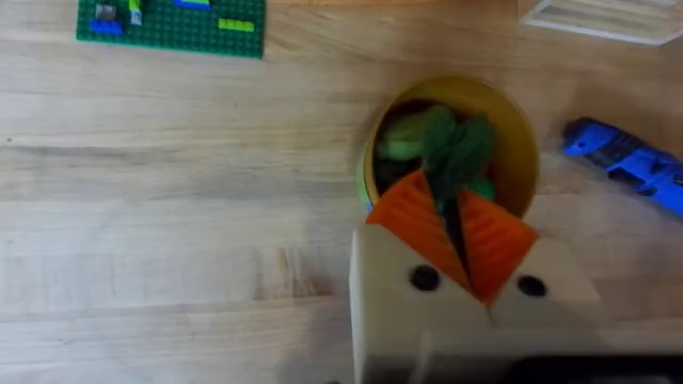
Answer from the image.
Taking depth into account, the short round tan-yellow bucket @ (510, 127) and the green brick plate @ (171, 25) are 329 mm apart.
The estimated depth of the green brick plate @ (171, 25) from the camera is 377 mm.
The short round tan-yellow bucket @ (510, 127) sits 327 mm from the camera.
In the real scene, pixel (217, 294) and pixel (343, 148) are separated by 184 mm, point to point.
